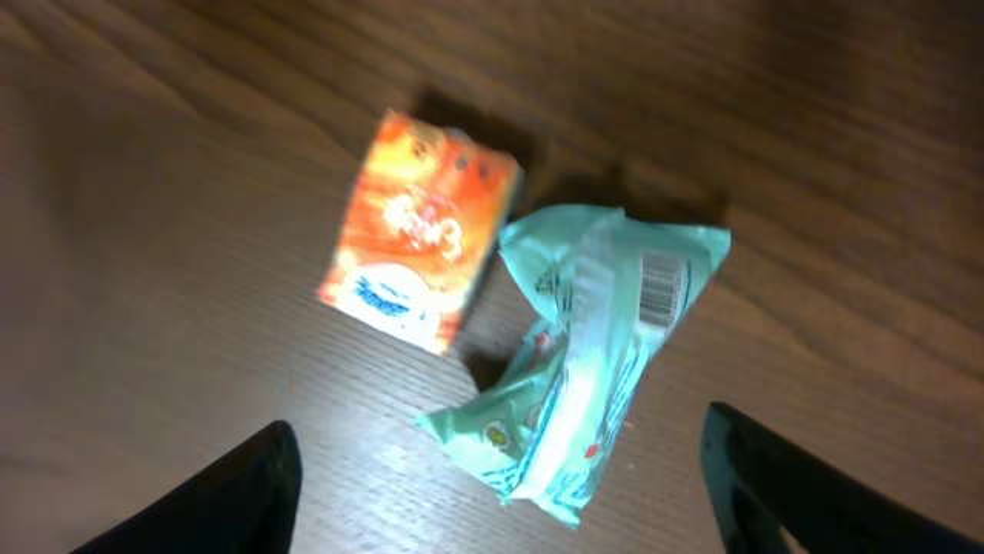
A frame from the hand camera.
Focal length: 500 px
Q: Sliding the teal packet at pixel (609, 271) away from the orange snack packet at pixel (435, 185)? Push it right or left, as the camera sees it?
A: Right
Q: Scanning the image right to left, which of the teal packet at pixel (609, 271) or the orange snack packet at pixel (435, 185) would the arm reach last?
A: The orange snack packet
